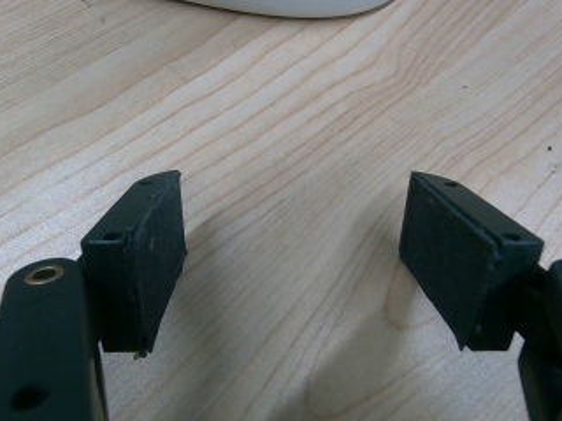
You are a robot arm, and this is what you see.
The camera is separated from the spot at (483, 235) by 6cm.
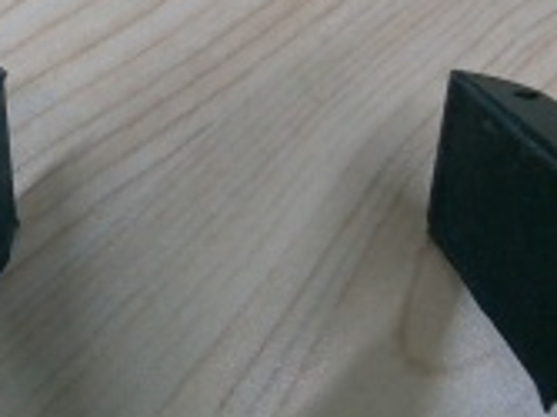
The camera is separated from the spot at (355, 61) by 12cm.
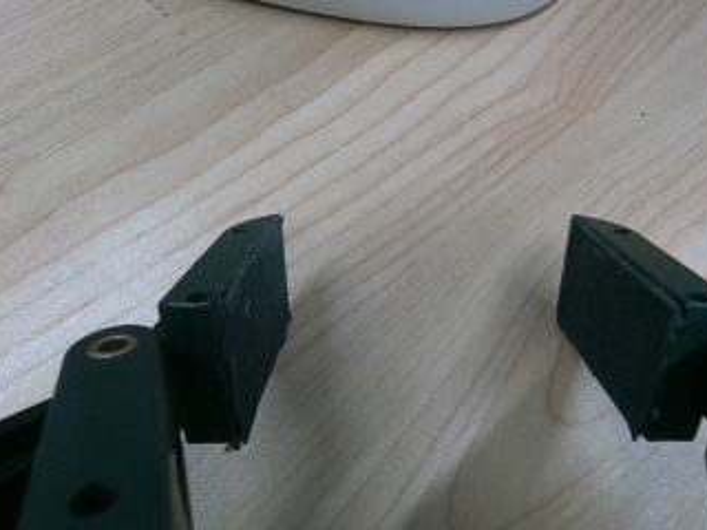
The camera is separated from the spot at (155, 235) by 12cm.
